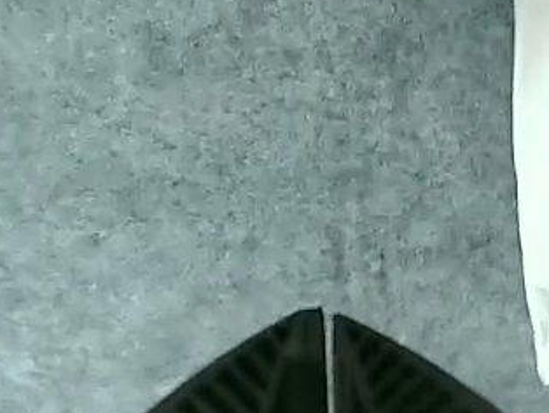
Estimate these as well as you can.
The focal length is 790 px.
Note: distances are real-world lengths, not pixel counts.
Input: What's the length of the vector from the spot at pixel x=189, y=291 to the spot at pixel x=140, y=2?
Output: 0.091 metres
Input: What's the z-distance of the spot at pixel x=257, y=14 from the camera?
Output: 0.241 metres
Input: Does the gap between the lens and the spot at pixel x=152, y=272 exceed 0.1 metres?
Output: Yep
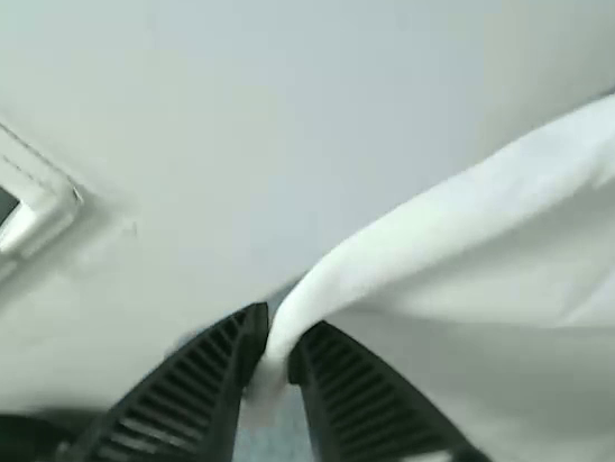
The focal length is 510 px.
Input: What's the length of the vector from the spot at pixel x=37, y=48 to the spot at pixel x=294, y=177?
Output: 0.292 metres
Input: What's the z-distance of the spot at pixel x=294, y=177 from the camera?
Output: 0.592 metres
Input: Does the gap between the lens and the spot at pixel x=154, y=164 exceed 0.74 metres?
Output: Nope
